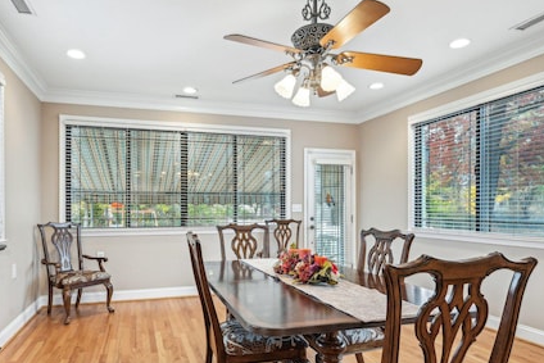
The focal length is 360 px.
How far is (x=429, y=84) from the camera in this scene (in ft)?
14.7

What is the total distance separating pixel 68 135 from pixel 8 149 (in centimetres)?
123

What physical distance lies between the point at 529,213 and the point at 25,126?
4.95 meters

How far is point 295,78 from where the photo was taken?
251cm

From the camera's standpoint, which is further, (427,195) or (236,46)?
(427,195)

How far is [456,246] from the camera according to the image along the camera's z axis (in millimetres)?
4195

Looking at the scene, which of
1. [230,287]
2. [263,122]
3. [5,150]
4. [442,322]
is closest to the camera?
[442,322]

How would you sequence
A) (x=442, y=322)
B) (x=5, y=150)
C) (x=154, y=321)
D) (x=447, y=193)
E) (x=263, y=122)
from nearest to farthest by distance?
(x=442, y=322) → (x=5, y=150) → (x=154, y=321) → (x=447, y=193) → (x=263, y=122)

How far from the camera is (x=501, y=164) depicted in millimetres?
3813

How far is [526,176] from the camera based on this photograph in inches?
142

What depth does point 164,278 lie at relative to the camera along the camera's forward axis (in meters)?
4.49

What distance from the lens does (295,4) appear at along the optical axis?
2.61 m

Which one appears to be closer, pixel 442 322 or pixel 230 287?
pixel 442 322

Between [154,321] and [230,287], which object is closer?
[230,287]

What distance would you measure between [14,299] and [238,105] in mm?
3484

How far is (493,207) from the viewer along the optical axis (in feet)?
12.7

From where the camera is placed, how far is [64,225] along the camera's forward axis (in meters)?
3.80

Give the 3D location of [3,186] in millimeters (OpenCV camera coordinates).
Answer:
(-2364, 44, 2847)

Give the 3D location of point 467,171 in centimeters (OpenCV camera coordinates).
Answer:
(204, -10, 415)

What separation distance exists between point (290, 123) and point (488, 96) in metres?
2.37

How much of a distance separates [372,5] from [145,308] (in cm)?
375

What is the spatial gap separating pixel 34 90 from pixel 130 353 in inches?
120

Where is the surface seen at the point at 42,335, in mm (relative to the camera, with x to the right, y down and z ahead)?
(-2144, 1443, 3053)
